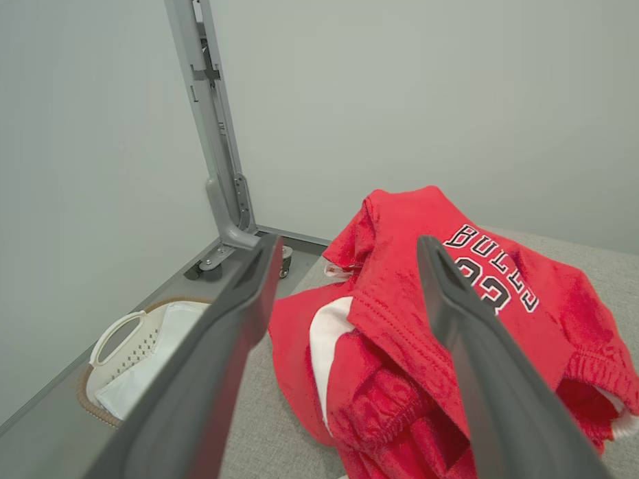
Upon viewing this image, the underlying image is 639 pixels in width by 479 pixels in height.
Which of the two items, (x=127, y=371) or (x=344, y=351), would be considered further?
(x=127, y=371)

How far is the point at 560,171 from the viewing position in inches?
22.37

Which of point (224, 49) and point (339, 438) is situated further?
point (224, 49)

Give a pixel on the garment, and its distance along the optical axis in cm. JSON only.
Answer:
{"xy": [412, 313], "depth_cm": 18.1}

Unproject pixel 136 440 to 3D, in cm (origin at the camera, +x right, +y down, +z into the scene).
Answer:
(-2.9, 3.3, 5.5)

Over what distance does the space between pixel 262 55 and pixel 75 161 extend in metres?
0.415

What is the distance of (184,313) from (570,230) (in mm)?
777

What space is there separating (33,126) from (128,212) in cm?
21.7

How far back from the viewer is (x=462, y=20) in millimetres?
515

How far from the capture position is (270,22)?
0.662 meters

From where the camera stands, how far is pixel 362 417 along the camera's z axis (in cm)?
16.3

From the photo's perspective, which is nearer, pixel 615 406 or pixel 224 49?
pixel 615 406

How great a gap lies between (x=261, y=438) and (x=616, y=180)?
67.4cm

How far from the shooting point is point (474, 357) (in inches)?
2.59

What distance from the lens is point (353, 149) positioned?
734 mm

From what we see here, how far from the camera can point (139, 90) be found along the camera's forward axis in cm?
63.7

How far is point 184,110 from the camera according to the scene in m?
0.745

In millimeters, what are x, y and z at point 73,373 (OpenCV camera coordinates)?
(-459, 252, 643)
